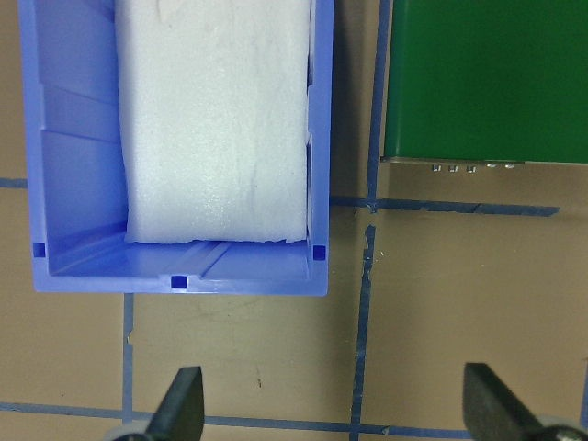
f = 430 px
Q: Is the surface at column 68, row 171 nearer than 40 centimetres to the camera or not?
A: yes
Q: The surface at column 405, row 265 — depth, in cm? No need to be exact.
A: 42 centimetres
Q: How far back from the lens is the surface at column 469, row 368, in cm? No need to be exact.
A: 14 centimetres
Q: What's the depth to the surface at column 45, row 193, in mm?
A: 283 millimetres
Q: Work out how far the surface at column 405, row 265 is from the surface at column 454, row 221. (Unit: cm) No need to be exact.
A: 6 centimetres
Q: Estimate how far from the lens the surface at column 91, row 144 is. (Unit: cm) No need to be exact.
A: 34 centimetres
